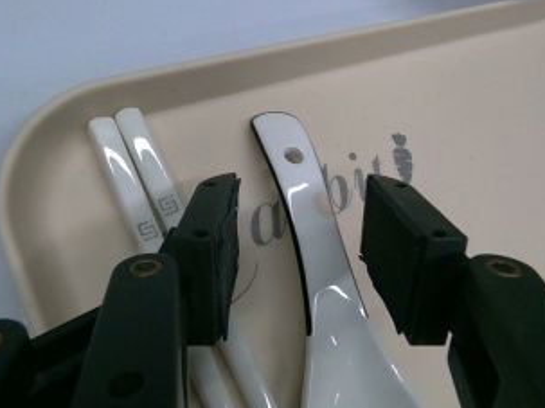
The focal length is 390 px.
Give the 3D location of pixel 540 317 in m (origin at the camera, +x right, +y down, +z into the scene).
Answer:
(0.042, 0.018, 0.060)

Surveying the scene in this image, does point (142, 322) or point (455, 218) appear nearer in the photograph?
point (142, 322)

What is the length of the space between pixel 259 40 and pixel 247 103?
32 mm

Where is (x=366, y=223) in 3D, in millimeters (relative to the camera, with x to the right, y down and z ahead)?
(23, 5, 98)

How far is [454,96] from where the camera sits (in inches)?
6.35

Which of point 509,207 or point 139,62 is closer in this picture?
point 139,62

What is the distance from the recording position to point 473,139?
0.16 m

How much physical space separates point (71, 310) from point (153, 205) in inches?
1.29

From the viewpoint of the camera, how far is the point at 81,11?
123 millimetres

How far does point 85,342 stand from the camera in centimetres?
6.5

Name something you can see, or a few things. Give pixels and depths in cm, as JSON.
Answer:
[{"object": "white ceramic spoon", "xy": [317, 252], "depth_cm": 11.8}]

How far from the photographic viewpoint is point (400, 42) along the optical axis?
0.500 feet

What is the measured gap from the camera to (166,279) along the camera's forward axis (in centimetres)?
6.9

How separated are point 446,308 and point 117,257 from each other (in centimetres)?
8.1

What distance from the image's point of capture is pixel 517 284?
0.220 feet

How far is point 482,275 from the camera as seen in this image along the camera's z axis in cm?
7.0

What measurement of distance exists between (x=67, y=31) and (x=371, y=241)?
0.11 metres
